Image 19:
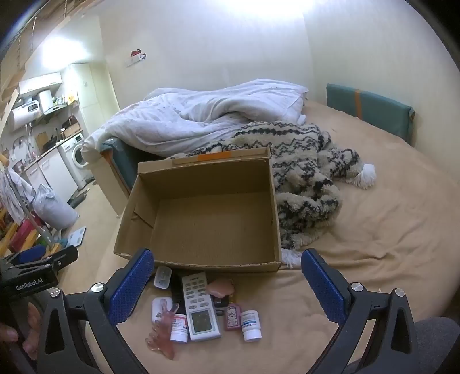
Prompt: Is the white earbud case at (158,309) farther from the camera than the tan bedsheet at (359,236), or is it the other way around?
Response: the tan bedsheet

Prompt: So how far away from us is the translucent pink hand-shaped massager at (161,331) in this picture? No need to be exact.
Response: 0.21 m

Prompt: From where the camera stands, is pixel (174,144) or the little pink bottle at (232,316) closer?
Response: the little pink bottle at (232,316)

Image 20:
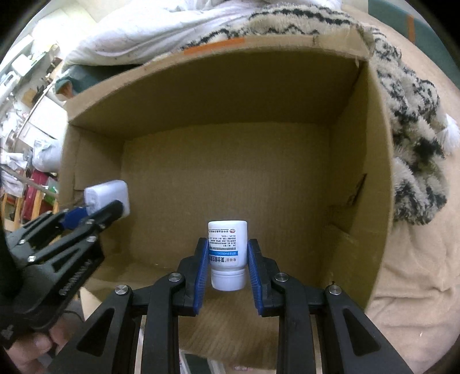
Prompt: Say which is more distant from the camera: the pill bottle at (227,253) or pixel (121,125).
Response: pixel (121,125)

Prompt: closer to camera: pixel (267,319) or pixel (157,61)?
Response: pixel (267,319)

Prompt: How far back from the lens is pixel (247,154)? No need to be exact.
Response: 0.17 m

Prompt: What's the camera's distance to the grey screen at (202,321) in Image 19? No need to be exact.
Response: 0.21 m

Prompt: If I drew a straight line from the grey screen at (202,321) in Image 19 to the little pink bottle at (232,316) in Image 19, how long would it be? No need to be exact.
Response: 0.05 m

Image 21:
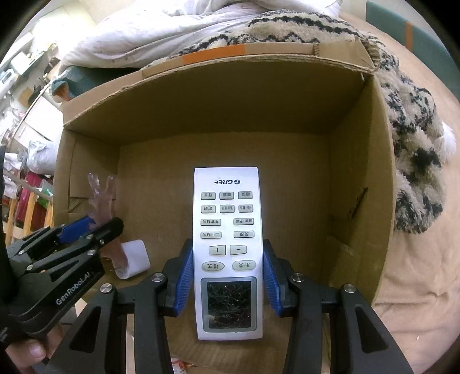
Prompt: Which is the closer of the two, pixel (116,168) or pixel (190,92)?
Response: pixel (190,92)

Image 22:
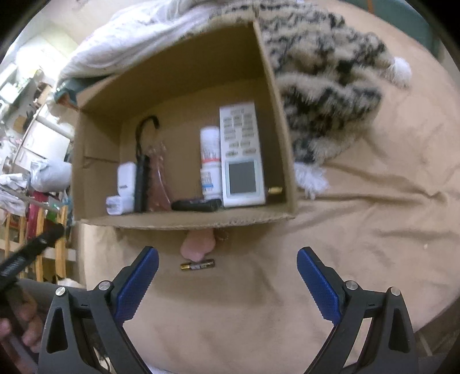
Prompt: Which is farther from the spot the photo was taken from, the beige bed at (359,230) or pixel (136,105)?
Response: pixel (136,105)

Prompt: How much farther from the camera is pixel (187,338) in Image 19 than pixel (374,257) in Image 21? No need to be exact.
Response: 0.14 m

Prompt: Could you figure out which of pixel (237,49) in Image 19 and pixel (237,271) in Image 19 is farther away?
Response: pixel (237,49) in Image 19

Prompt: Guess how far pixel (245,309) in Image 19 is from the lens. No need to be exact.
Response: 0.24 m

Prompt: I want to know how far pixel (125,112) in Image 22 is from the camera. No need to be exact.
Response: 0.24 m

